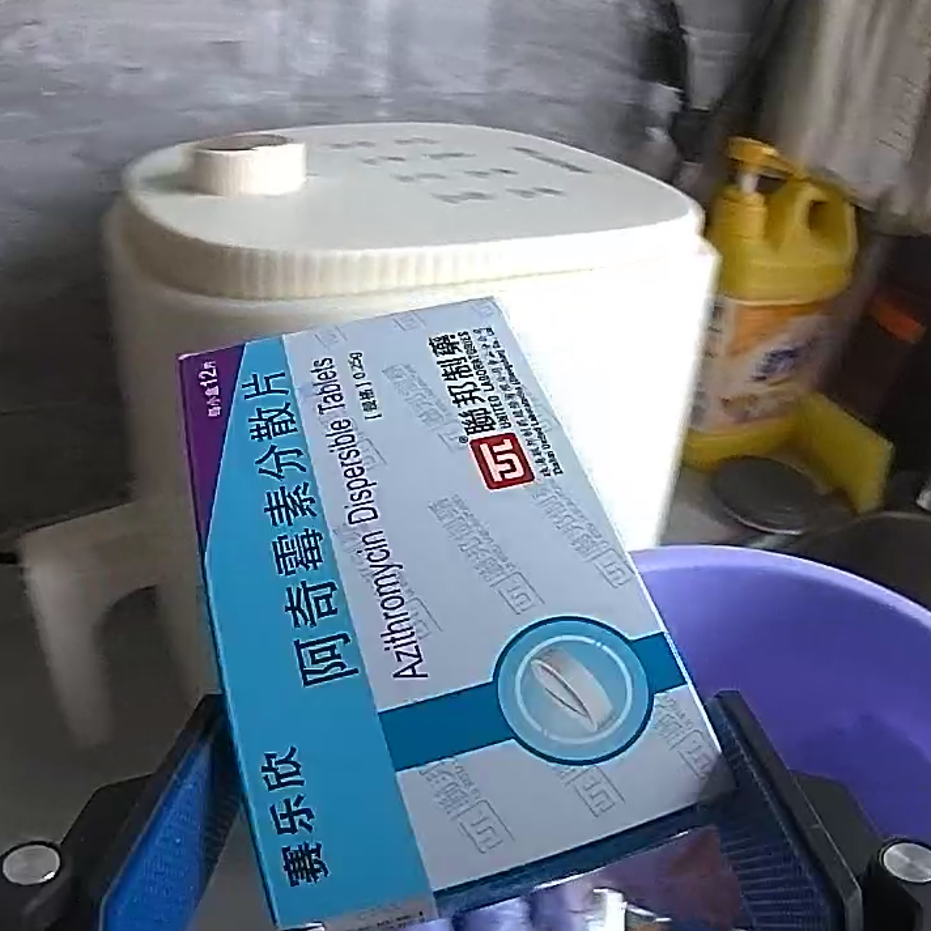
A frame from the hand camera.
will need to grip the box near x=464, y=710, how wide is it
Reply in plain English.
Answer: 5.9 cm wide.
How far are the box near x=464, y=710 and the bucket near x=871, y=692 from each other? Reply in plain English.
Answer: Somewhere around 20.0 cm.
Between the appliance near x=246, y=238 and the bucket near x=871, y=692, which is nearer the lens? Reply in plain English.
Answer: That would be the appliance.
